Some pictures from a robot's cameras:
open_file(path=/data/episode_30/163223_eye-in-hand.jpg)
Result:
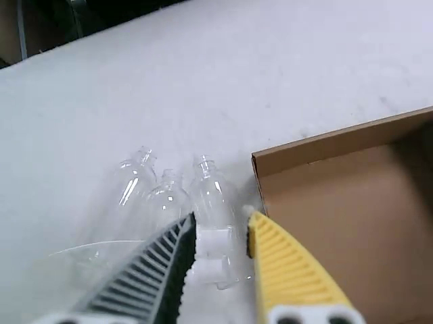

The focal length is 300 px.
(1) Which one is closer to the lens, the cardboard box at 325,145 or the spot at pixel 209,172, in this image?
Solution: The cardboard box at 325,145.
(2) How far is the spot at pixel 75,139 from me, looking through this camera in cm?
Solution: Around 35 cm.
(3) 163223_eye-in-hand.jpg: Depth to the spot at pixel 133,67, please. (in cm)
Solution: Around 37 cm.
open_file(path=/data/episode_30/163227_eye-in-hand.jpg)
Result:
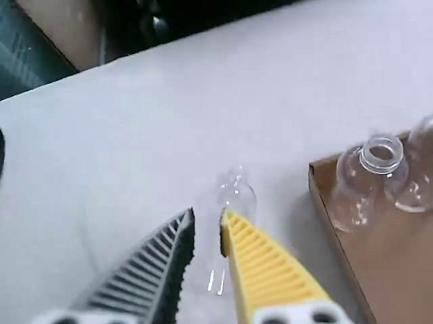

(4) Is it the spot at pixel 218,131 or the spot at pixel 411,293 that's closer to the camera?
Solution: The spot at pixel 411,293.
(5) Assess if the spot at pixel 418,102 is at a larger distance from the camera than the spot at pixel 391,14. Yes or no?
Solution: No.
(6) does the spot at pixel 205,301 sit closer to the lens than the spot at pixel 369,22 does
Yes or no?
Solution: Yes.
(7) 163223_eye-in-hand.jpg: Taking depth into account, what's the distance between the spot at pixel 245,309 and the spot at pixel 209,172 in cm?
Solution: Around 13 cm.
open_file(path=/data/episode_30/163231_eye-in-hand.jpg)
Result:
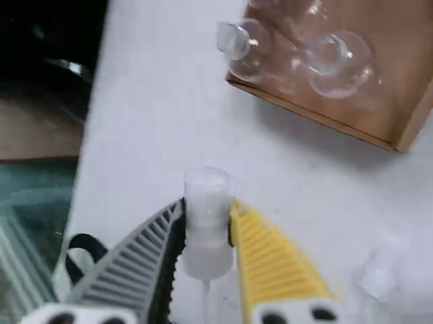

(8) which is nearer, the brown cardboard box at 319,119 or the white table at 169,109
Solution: The brown cardboard box.
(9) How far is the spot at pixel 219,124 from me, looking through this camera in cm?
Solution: Around 36 cm.
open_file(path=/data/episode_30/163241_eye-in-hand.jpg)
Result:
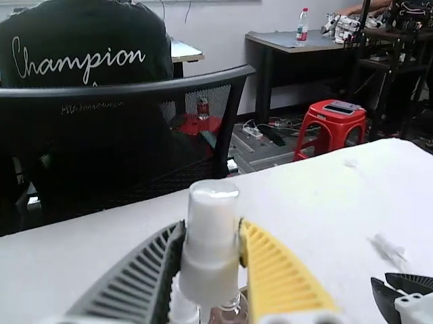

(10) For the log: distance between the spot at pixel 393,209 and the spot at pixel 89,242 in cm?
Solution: Around 48 cm.
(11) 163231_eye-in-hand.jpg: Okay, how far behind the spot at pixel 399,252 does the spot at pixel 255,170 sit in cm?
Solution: Around 8 cm.
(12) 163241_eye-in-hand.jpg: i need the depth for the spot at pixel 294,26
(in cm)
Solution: Around 211 cm.
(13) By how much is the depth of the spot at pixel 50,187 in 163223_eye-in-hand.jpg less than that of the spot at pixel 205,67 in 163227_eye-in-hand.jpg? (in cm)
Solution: 9 cm.
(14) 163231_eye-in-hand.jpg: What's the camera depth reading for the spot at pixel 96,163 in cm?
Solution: Around 51 cm.
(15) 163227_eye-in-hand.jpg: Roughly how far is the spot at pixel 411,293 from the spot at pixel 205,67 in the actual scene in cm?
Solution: Around 34 cm.
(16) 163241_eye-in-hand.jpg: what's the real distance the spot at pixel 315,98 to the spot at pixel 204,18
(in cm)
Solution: Around 109 cm.
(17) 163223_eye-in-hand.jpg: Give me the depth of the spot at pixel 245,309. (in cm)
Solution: Around 25 cm.
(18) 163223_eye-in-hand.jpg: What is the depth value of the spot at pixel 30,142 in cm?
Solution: Around 36 cm.
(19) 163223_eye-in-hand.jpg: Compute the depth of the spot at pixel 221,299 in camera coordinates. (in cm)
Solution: Around 26 cm.
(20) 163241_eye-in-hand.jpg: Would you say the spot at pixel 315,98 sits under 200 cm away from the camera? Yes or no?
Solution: No.
